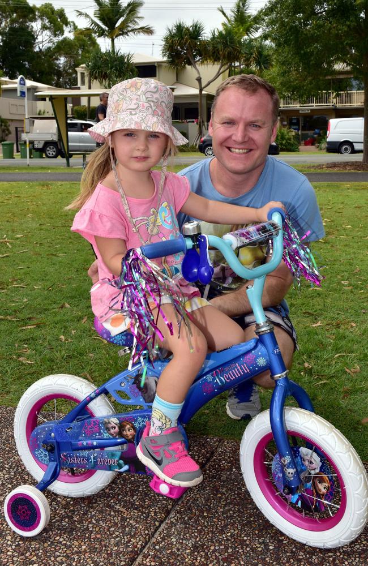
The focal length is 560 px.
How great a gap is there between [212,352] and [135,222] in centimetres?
62

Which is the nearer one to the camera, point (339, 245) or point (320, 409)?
point (320, 409)

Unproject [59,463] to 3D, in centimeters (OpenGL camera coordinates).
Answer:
(-56, -81, -250)

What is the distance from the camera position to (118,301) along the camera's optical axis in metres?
2.19

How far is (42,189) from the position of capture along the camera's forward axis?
1227 centimetres

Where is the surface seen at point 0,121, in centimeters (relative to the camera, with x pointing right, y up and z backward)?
(-1383, 1220, -4228)

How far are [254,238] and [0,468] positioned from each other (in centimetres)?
181

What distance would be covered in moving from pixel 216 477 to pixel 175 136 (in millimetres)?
1612

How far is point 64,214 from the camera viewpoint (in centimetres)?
932

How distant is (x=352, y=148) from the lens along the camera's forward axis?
2777 centimetres

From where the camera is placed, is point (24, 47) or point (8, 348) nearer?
point (8, 348)

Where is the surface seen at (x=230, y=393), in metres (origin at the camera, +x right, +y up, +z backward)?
(0.26, -0.62, -3.11)

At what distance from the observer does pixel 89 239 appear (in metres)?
2.27

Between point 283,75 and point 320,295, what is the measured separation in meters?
13.8

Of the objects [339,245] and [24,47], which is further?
[24,47]

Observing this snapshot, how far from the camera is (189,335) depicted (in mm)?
2109

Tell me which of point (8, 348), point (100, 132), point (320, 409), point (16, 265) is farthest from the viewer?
point (16, 265)

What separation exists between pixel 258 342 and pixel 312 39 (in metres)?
15.5

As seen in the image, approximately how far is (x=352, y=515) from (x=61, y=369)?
2302mm

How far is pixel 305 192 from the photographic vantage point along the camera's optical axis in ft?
9.86

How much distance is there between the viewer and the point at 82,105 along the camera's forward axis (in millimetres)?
49688

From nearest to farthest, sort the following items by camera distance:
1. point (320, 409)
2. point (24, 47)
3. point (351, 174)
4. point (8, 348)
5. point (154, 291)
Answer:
point (154, 291), point (320, 409), point (8, 348), point (351, 174), point (24, 47)

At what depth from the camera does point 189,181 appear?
3.17 meters
